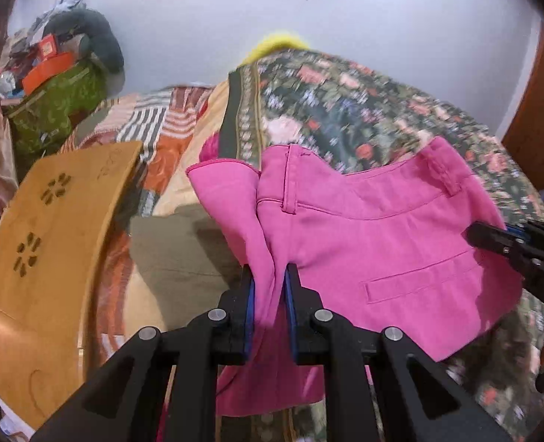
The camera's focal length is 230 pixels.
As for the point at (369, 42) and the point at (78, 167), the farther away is the point at (369, 42).
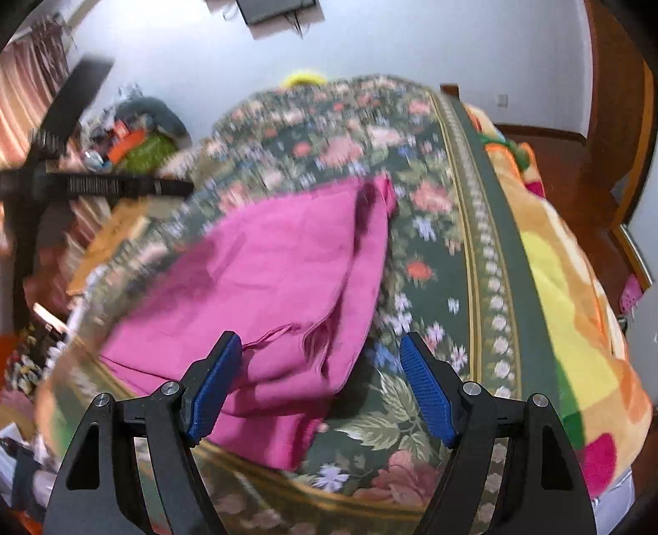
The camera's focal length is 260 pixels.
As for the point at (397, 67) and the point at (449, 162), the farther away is the point at (397, 67).
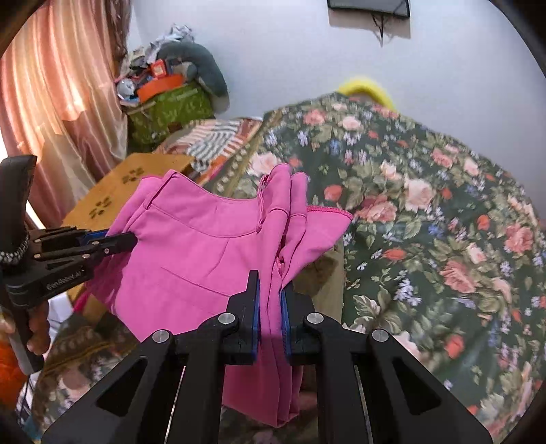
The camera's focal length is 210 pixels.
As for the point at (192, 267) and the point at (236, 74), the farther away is the point at (236, 74).
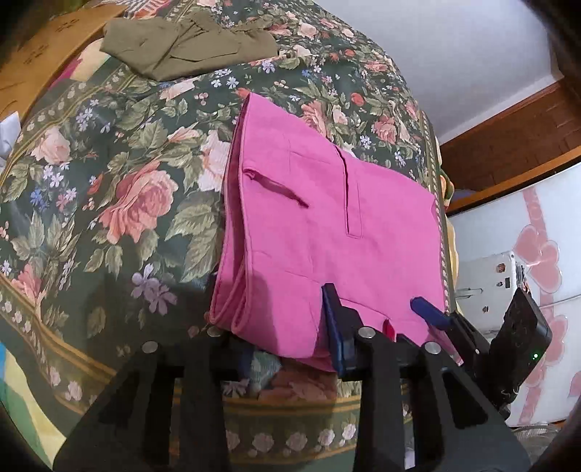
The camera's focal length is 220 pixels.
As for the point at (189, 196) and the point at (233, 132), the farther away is the point at (233, 132).
